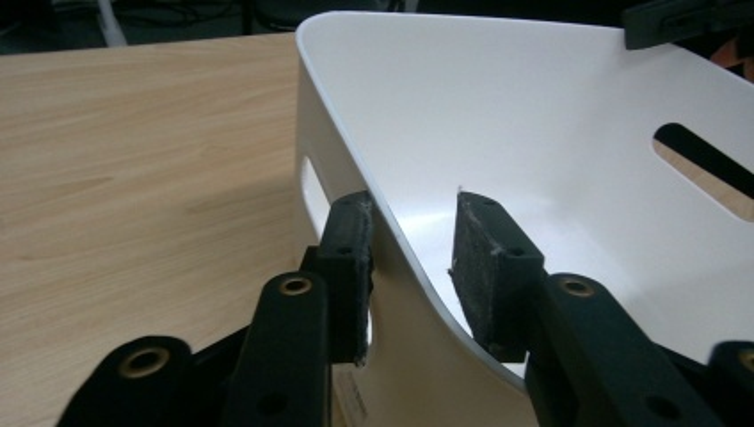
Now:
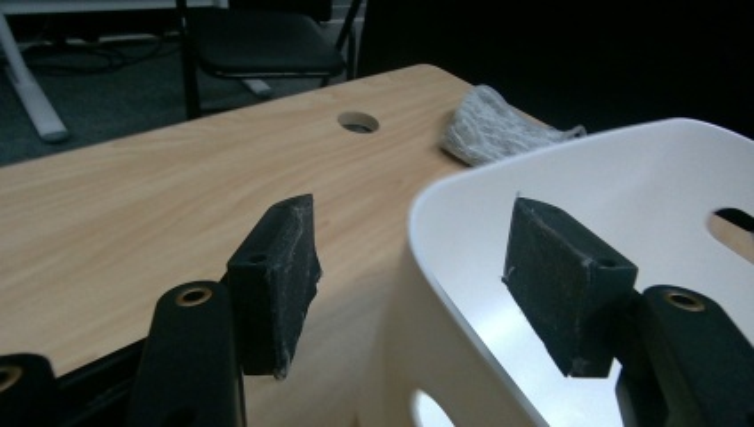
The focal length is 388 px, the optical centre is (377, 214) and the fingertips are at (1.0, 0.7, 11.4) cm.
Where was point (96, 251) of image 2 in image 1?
[127, 115]
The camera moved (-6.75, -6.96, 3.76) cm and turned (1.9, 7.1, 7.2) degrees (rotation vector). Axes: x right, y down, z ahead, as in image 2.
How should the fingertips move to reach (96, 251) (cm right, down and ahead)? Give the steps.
In image 1: (127, 115)
Lens distortion: small
With the camera's turn undone = (127, 115) rotated by (-1.9, -7.1, -7.2) degrees = (44, 158)
Parallax in y = 158 - 251 = -93 px
Pixels from centre = 158 - 214 = -56 px
Depth = (focal length * move down - pixels from centre * move ahead) / parallax = (388 * (-6.96) - (-56) * 3.76) / (-93) = (-2700.48 - (-210.56)) / (-93) = -2489.92 / (-93) = 26.8 cm
Right of the camera ~ -19.6 cm
Down from the camera ~ 2.6 cm
Offset = (right, down, depth) - fingertips = (-19.6, 2.6, 26.8) - (1.0, 0.7, 11.4) = (-20.6, 1.9, 15.4) cm
Between the fingers? no
